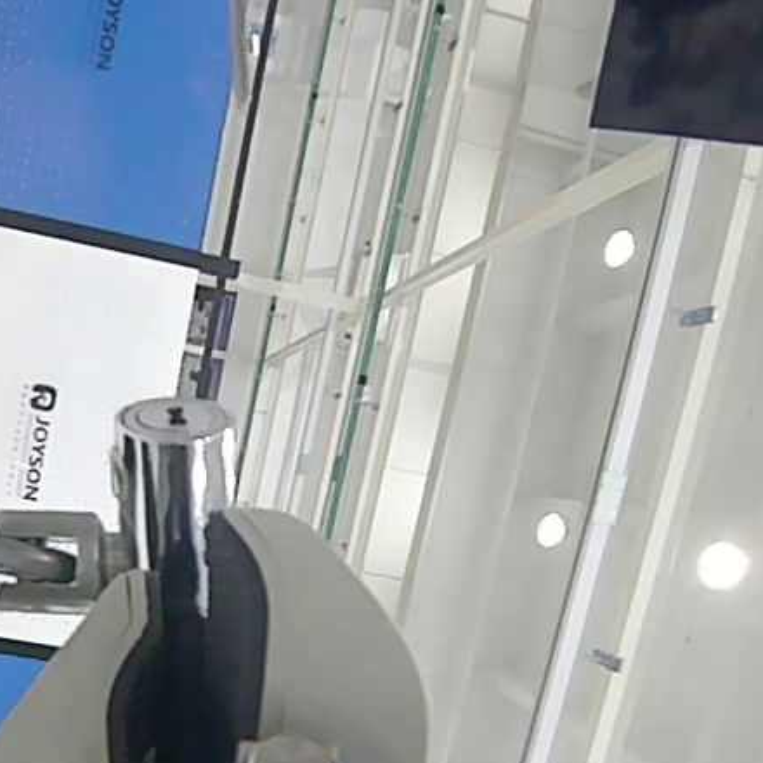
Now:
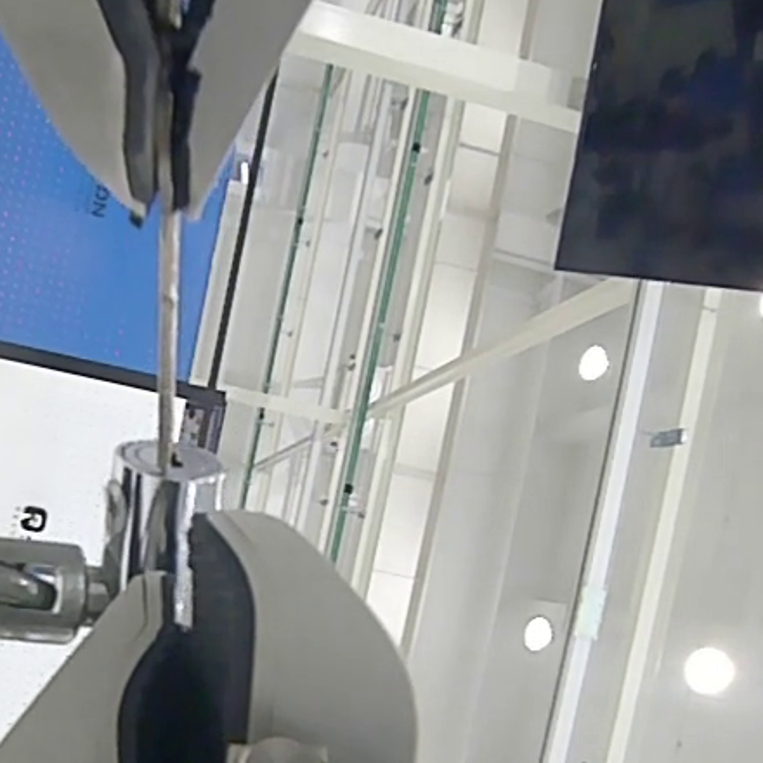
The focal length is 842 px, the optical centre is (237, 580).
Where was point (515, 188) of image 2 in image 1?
[544, 58]
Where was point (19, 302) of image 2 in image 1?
[22, 171]
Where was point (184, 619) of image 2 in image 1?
moved
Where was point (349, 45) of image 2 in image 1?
out of view
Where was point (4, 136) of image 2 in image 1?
out of view
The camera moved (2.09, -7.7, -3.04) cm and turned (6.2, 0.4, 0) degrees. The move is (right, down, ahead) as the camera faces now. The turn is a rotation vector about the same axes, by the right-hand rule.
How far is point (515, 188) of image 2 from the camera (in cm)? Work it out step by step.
Match in image 1: (544, 58)
Lens distortion: too large to triangulate
Depth by eye ≈ 451.0 cm
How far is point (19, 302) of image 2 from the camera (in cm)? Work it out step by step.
Match in image 1: (22, 171)
Lens distortion: too large to triangulate
Depth by eye ≈ 270.0 cm
